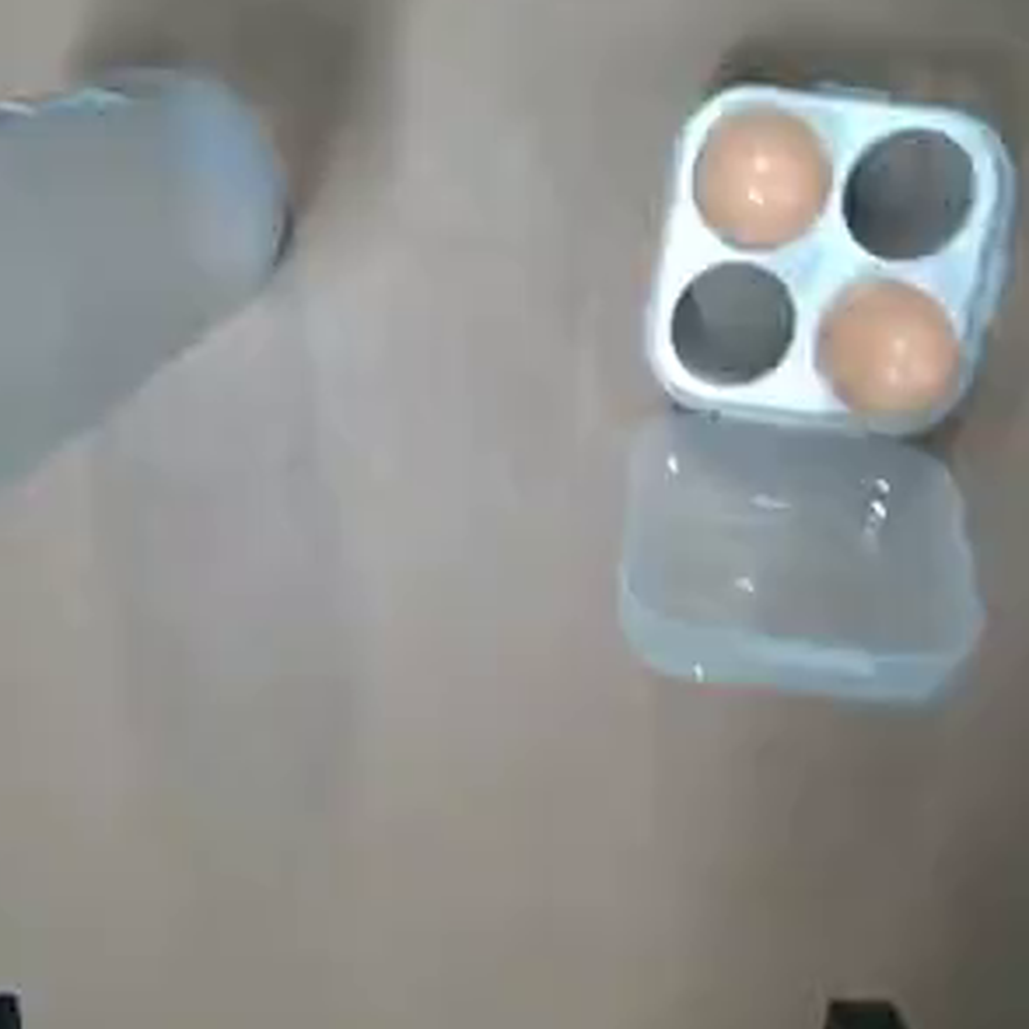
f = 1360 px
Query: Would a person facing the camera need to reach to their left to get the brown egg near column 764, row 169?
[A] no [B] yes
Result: B
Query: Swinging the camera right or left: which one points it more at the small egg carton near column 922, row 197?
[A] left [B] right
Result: B
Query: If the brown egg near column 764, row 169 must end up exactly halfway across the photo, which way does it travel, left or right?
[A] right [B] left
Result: B
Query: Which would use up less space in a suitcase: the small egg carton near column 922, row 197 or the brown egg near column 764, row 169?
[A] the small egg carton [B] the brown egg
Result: B
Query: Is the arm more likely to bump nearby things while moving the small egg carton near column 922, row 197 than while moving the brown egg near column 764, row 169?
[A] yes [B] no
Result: A
